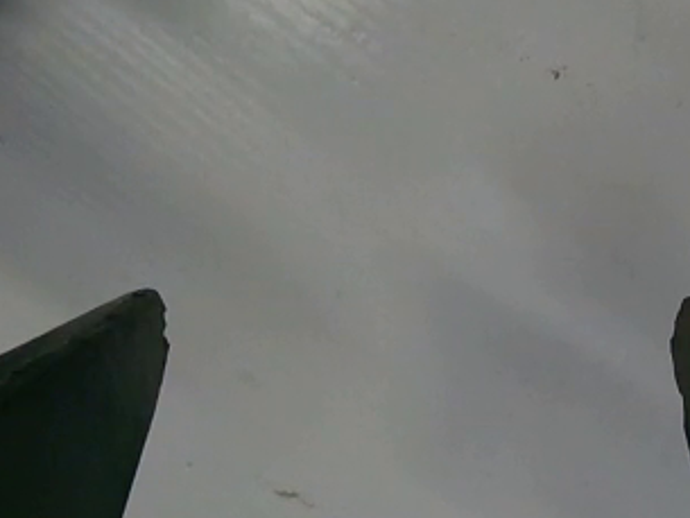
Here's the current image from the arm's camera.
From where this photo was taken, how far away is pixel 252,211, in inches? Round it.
10

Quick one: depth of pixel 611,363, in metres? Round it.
0.23

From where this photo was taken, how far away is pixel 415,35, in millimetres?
215

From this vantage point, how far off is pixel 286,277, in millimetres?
254

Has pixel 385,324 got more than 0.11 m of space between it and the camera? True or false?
True.

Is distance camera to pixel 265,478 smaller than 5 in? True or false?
False.

